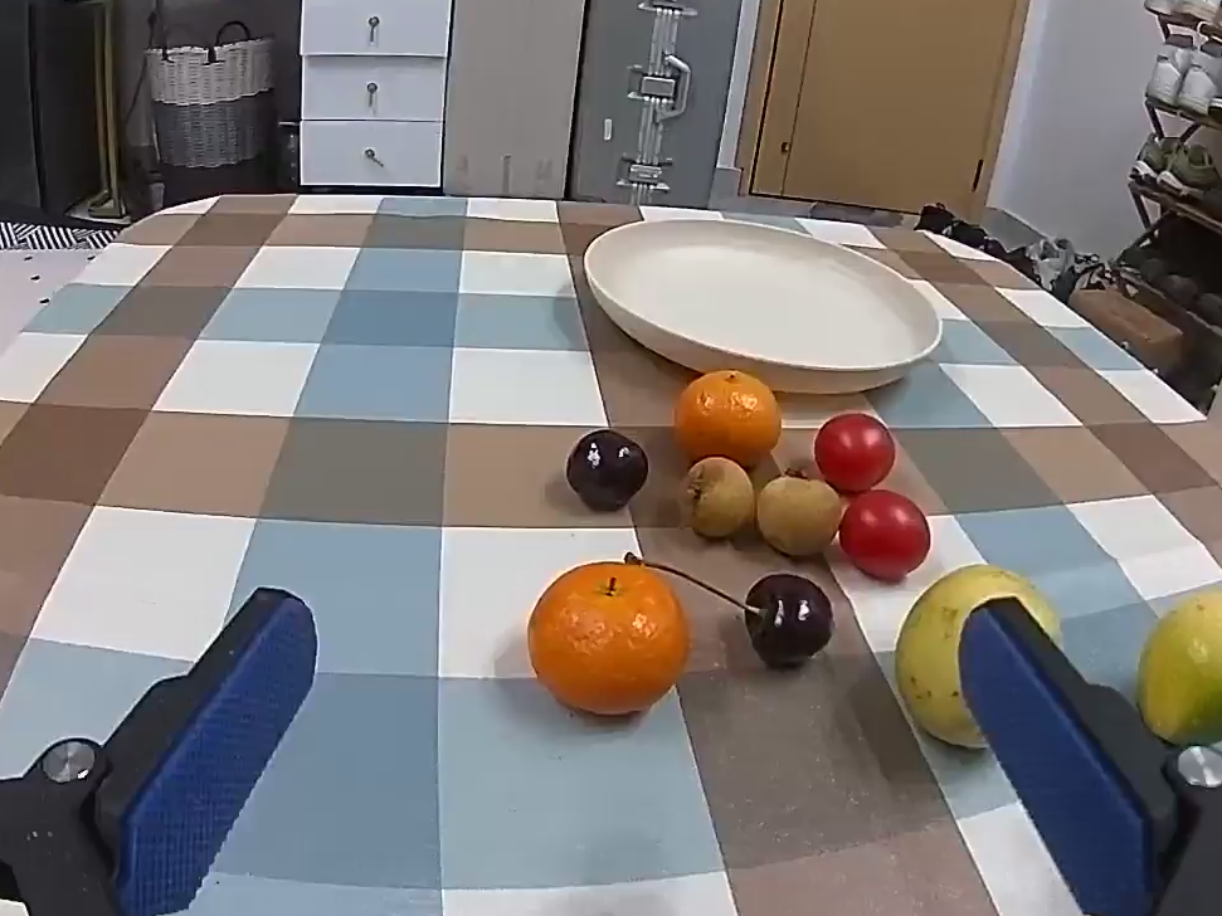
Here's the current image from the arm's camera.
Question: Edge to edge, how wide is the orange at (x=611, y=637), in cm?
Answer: approximately 4.1 cm

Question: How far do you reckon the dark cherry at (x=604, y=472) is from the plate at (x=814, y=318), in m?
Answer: approximately 0.216 m

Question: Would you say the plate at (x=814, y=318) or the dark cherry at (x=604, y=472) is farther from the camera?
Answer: the plate

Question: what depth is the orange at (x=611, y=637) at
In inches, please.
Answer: approximately 7.1 in

